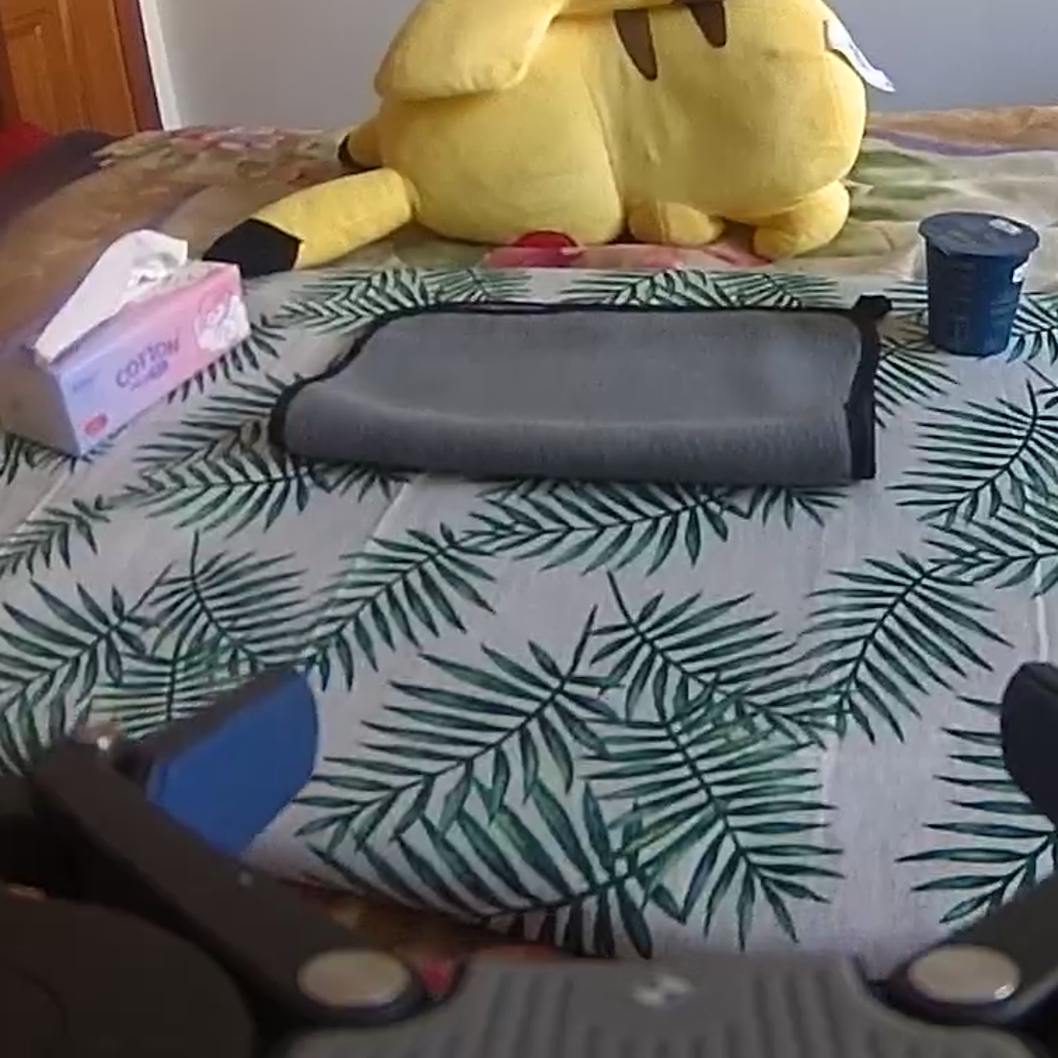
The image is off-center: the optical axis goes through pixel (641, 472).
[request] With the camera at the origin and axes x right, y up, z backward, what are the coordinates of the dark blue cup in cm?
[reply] (16.7, 9.4, -53.5)
